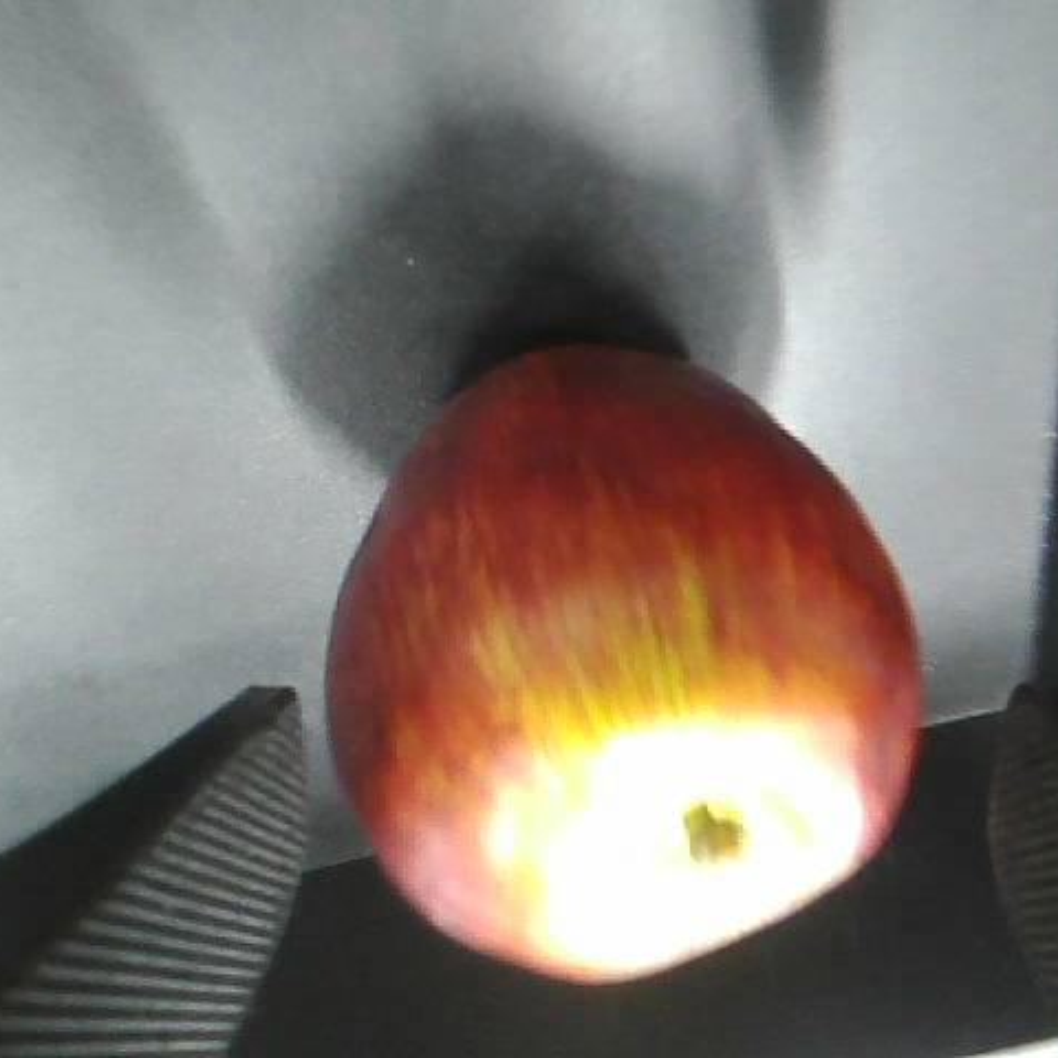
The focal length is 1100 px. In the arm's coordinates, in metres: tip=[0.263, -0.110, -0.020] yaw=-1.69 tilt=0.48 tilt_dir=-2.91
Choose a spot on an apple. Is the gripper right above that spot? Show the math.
Apple: at (622, 655)
Going straight down, the gripper lands at: (652, 780)
Error right in the picture ≈ -0.003 m
Error up in the picture ≈ 0.017 m
Picture right, in the arm's axes = (cos(yaw), sin(yaw)) = (cos(-1.69), sin(-1.69)) = (-0.119, -0.993)
Picture up, in the arm's axes = (-sin(yaw), cos(yaw)) = (0.993, -0.119)
Move = error right × picture right + error up × picture up = -0.003 × (-0.119, -0.993) + 0.017 × (0.993, -0.119) = (0.017, 0.001) m
New position = tip + move = (0.263, -0.110) + (0.017, 0.001) = (0.280, -0.109) m
Distance to move = √(0.017² + 0.001²) = 0.017 m
Lined up (within 0.02 m)? 0.017 < 0.02, so yes
